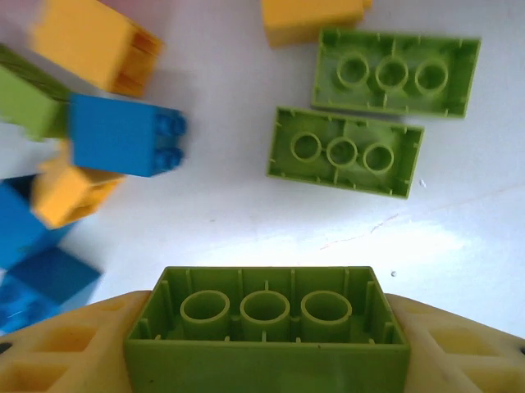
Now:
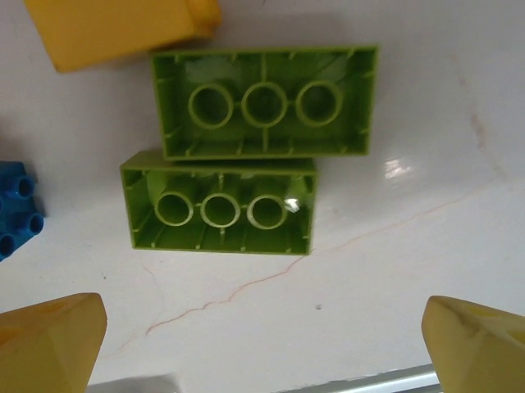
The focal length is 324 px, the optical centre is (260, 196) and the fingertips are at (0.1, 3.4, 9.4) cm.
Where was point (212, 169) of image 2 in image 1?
[345, 117]
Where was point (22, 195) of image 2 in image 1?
[171, 133]
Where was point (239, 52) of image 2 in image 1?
[381, 33]
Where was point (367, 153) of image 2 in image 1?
[464, 116]
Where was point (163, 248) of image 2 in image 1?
[291, 178]
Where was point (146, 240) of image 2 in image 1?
[277, 171]
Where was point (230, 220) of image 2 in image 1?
[349, 161]
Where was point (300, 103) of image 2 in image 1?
[417, 76]
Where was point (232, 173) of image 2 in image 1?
[359, 122]
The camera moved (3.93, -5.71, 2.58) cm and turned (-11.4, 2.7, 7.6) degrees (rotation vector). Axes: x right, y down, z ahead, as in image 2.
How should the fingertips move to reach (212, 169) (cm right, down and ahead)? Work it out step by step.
In image 1: (345, 117)
Lens distortion: small
Corrected for the turn = (345, 117) rotated by (11.4, -2.7, -7.6) degrees = (318, 35)
Disparity in y = 35 − 169 = -134 px
Pixels from centre = 35 − 196 = -161 px
Depth = (focal length × move down − pixels from centre × move ahead) / disparity = (324 × (-5.71) − (-161) × 2.58) / (-134) = (-1850.04 − (-415.38)) / (-134) = -1434.66 / (-134) = 10.7 cm
Right of the camera = (x − centre x) × depth / focal length = (212 − 260) × 10.7 / 324 = -1.6 cm
Down from the camera = (y − centre y) × depth / focal length = (169 − 196) × 10.7 / 324 = -0.9 cm
Offset = (right, down, depth) − fingertips = (-1.6, -0.9, 10.7) − (0.1, 3.4, 9.4) = (-1.7, -4.3, 1.3) cm
Between the fingers? no
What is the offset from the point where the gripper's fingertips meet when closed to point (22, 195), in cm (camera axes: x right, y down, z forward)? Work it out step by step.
In image 1: (171, 133)
Lens distortion: small
Corrected for the turn = (171, 133) rotated by (11.4, -2.7, -7.6) degrees = (136, 76)
Disparity in y = 76 − 195 = -119 px
Pixels from centre = 76 − 196 = -120 px
Depth = (focal length × move down − pixels from centre × move ahead) / disparity = (324 × (-5.71) − (-120) × 2.58) / (-119) = (-1850.04 − (-309.6)) / (-119) = -1540.44 / (-119) = 12.9 cm
Right of the camera = (x − centre x) × depth / focal length = (22 − 260) × 12.9 / 324 = -9.5 cm
Down from the camera = (y − centre y) × depth / focal length = (195 − 196) × 12.9 / 324 = 0.0 cm
Offset = (right, down, depth) − fingertips = (-9.5, 0.0, 12.9) − (0.1, 3.4, 9.4) = (-9.6, -3.4, 3.5) cm
Between the fingers? no
